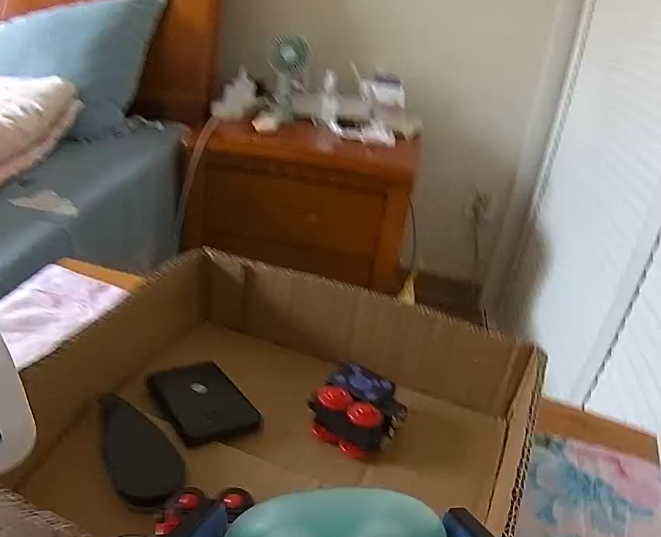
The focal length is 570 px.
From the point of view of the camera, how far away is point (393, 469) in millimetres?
323

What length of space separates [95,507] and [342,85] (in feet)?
4.302

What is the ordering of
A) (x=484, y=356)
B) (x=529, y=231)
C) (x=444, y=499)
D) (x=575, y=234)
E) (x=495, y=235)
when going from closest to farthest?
(x=444, y=499) < (x=484, y=356) < (x=575, y=234) < (x=529, y=231) < (x=495, y=235)

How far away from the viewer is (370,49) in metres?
1.398

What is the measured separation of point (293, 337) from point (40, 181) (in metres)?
0.754

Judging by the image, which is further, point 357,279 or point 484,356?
point 357,279

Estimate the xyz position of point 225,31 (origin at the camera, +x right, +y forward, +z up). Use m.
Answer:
(-0.265, 1.398, 0.622)

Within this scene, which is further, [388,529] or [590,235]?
[590,235]

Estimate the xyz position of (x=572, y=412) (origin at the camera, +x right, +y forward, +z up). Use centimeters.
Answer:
(18.9, 41.2, -10.6)

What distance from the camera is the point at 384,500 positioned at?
117 millimetres

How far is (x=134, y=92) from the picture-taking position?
1.211 metres

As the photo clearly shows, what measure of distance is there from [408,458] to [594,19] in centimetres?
122.3

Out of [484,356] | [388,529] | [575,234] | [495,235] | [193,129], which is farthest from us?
[495,235]

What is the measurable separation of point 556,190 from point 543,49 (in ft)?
1.257

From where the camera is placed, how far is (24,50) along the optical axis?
1.136 meters

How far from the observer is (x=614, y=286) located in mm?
822

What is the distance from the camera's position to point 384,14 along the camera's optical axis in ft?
4.446

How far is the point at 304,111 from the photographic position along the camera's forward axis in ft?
4.434

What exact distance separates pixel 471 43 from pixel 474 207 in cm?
44.8

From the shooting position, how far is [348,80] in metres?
1.435

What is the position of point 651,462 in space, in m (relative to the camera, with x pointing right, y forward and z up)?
(0.244, 0.371, -0.136)

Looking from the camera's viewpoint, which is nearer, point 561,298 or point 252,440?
point 252,440

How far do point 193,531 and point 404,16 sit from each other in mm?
1444
